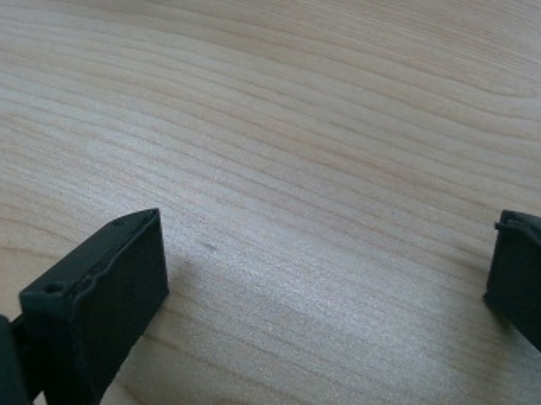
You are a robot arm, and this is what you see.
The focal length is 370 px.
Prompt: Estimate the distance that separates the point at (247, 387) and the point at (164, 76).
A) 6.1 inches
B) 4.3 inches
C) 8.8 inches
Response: B

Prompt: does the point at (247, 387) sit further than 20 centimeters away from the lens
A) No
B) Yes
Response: A

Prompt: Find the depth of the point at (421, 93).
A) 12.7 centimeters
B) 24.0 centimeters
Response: A

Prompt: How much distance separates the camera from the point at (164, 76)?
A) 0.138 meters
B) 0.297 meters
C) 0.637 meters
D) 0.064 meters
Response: A

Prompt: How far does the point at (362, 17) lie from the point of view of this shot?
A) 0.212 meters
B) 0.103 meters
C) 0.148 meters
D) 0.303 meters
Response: C

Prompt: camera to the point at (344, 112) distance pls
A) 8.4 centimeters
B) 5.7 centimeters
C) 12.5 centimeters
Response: C

